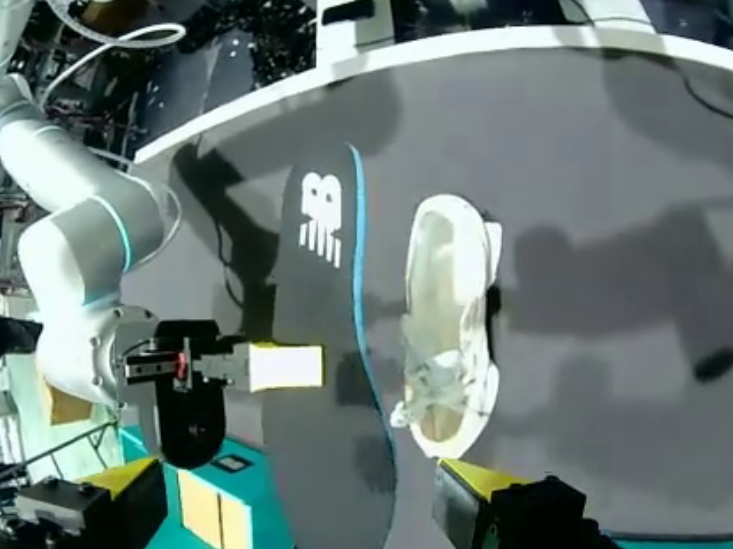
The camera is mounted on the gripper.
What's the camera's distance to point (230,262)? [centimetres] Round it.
62 cm or so.
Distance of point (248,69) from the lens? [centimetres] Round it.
That's 171 cm.
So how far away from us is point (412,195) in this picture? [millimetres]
That's 481 mm.
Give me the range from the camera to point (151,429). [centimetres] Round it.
21 cm.
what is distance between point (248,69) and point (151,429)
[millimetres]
Straight line: 1981 mm.
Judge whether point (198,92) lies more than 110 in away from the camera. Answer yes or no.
No
